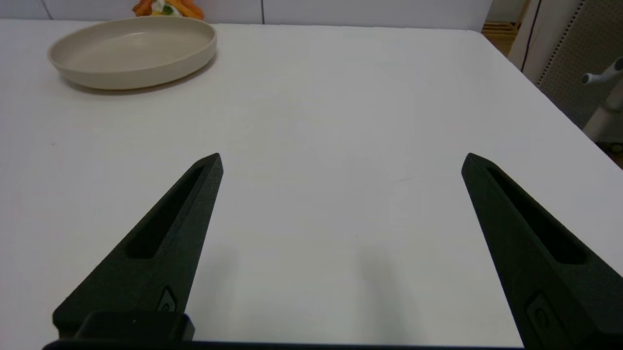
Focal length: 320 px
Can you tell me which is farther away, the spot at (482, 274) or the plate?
plate
